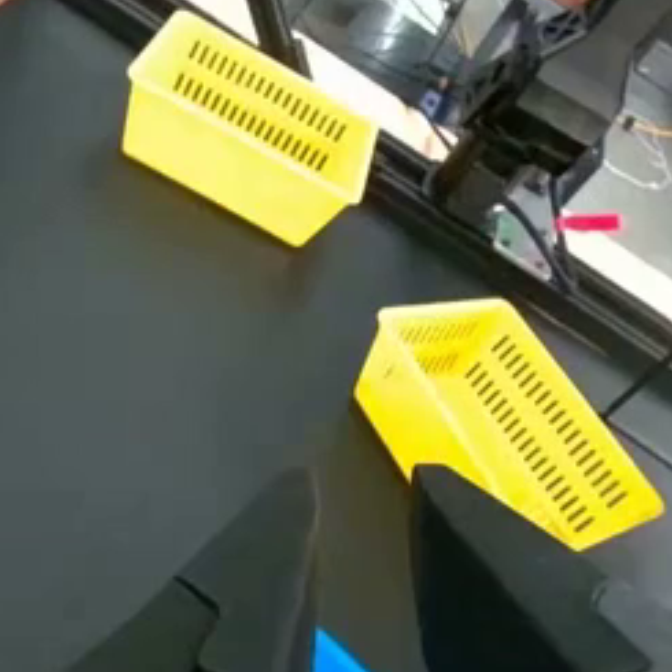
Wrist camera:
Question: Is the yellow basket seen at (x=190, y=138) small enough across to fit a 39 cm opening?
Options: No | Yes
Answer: Yes

